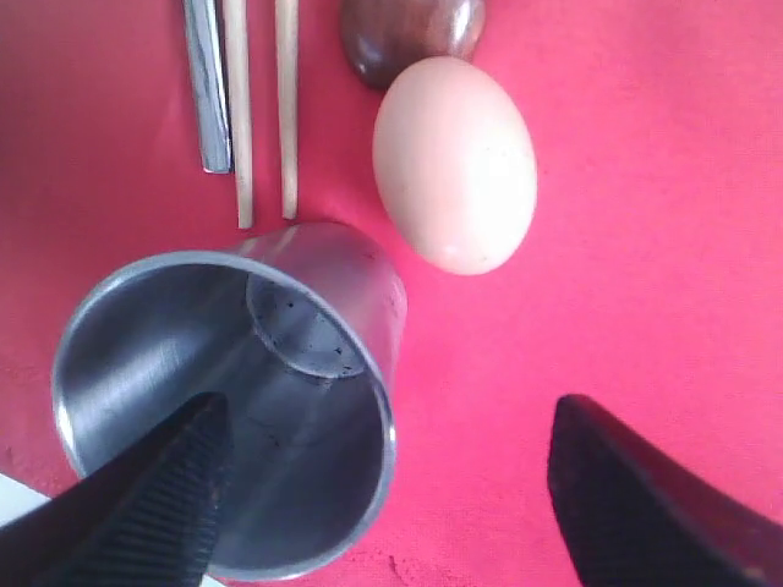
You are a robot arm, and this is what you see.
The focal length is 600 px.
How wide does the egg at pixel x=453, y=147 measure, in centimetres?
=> Looks like 4.2 centimetres.
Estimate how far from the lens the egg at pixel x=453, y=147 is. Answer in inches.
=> It's about 5.7 inches away.
